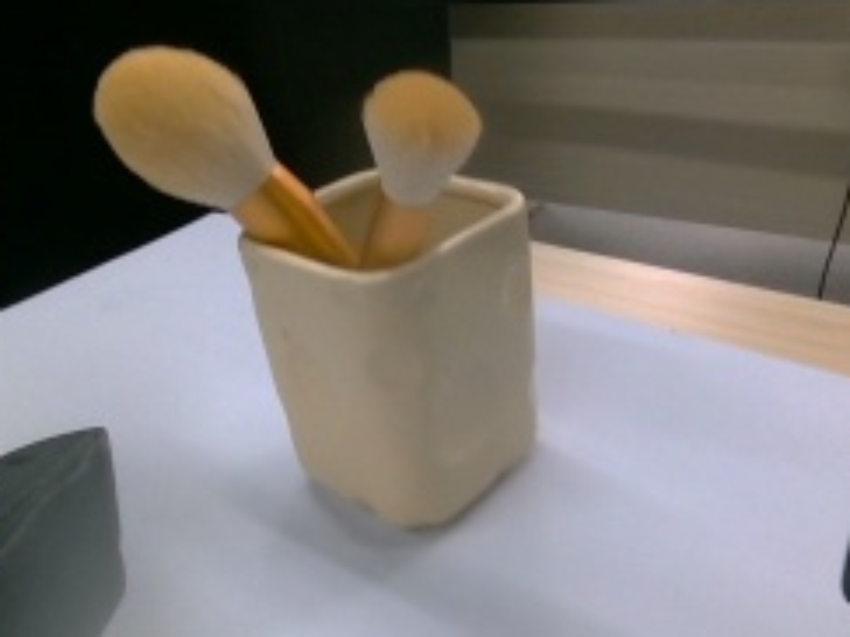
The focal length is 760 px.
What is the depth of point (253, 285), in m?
0.262
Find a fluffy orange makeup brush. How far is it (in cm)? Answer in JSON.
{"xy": [421, 117], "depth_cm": 18.4}
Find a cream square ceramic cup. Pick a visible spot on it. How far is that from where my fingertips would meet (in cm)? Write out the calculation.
Where the fingertips would meet: pixel (471, 449), depth ≈ 11.2 cm
Cream square ceramic cup: pixel (400, 344), depth ≈ 23.4 cm
Ahead = object depth - fingertip depth = 23.4 - 11.2 = 12.2 cm
Right of the fingertips ≈ -1.2 cm
Down from the fingertips ≈ -2.5 cm
Distance = √(ahead² + right² + down²) = √(12.2² + (-1.2)² + (-2.5)²) = 12.5 cm
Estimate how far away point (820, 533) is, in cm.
26.1
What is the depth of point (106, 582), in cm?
8.3
